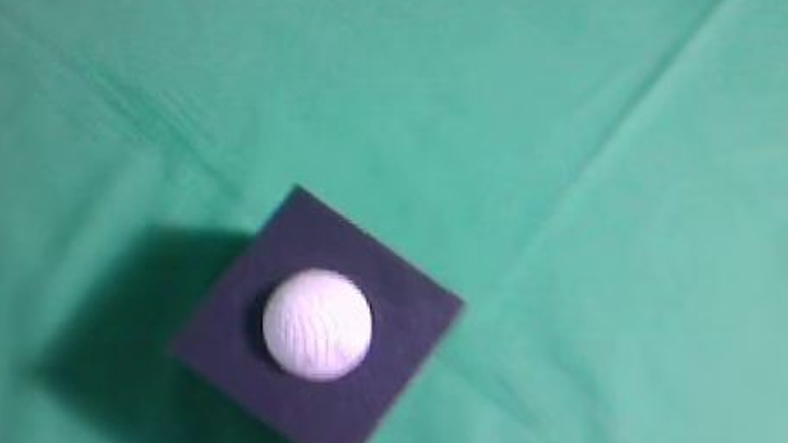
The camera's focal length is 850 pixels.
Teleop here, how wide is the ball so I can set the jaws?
40 mm

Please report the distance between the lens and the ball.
307 mm

